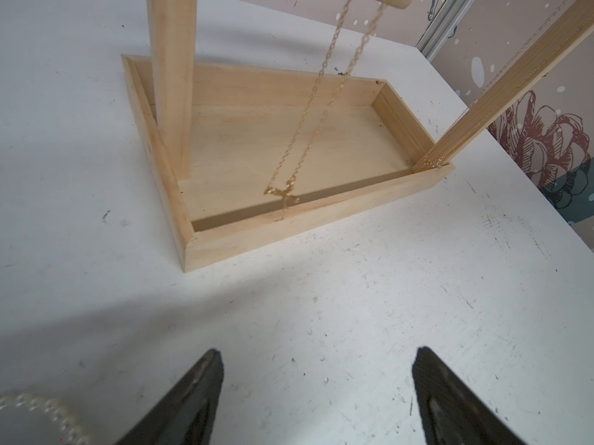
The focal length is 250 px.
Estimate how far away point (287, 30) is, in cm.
38.4
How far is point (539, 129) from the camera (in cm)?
51.3
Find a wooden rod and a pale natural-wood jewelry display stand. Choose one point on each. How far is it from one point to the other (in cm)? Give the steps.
Wooden rod: at (486, 112), depth ≈ 24.7 cm
Pale natural-wood jewelry display stand: at (216, 116), depth ≈ 23.2 cm
Offset in the image plane ≈ 26.1 cm
Depth offset = 24.7 − 23.2 = 1.5 cm
Distance = √(offset in the image plane² + depth offset²) = √(26.1² + 1.5²) = 26.1 cm
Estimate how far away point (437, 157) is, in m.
0.296
